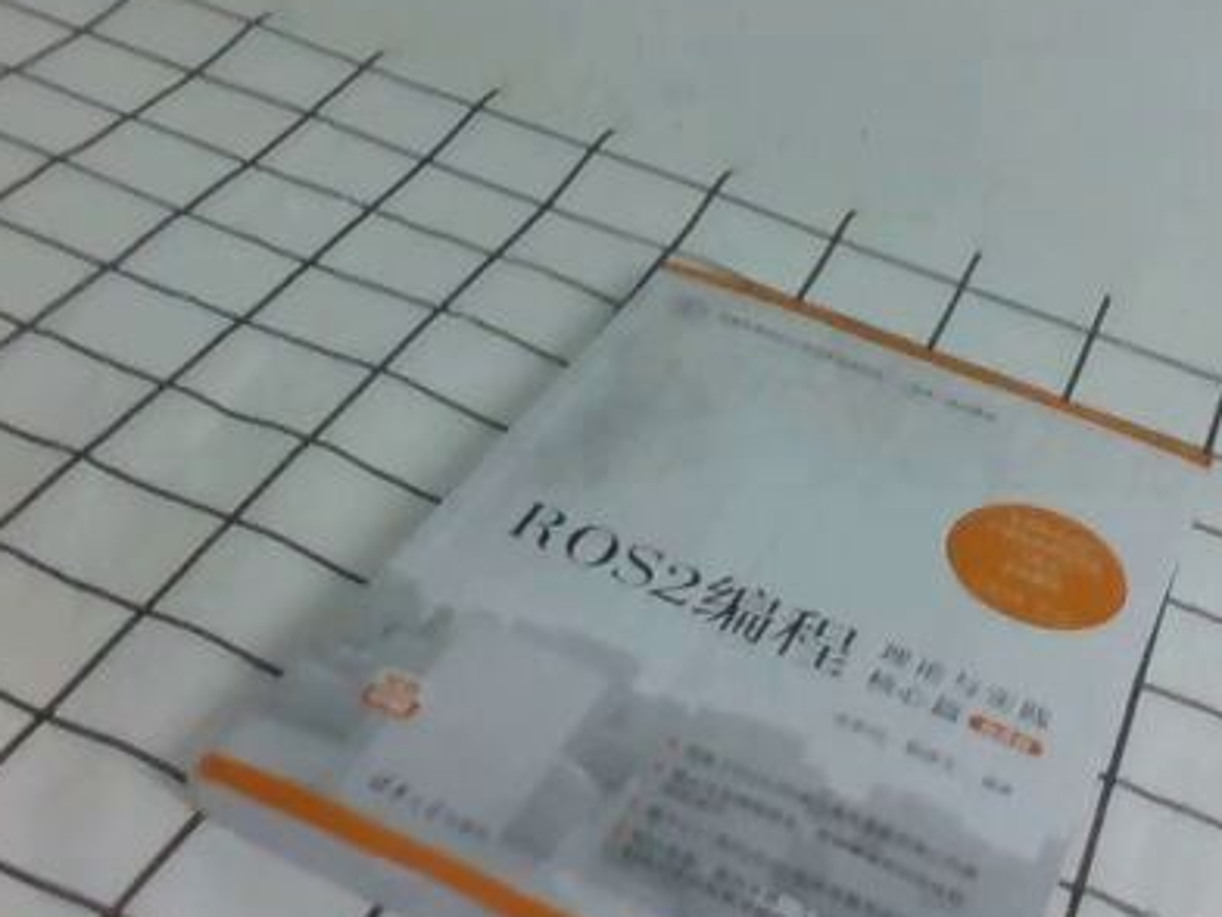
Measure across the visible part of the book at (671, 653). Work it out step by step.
Physical size: about 18.8 cm
Edges: (404, 549), (1087, 816)
Size in pixels = sqrt((1087 - 404)^2 + (816 - 549)^2) = 733 px
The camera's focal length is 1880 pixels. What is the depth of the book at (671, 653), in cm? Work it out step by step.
Depth = focal length * physical size / size in pixels = 1880 * 18.8 / 733 = 48.2 cm
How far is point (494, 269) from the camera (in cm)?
63.6
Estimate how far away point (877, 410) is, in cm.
58.5
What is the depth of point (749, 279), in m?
0.656
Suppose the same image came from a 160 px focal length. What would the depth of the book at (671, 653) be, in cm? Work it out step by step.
Depth = focal length * physical size / size in pixels = 160 * 18.8 / 733 = 4.1 cm
